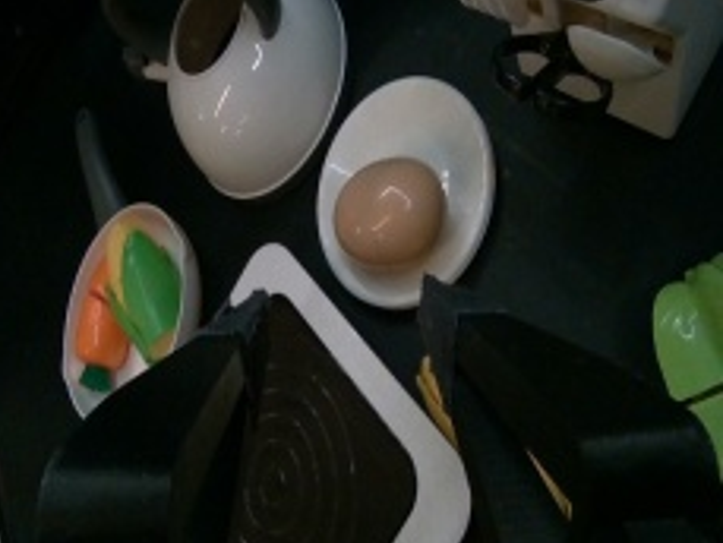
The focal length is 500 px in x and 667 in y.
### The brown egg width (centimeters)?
5.4 cm

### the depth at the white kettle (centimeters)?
27.6 cm

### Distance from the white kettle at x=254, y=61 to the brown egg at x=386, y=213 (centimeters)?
10.2 cm

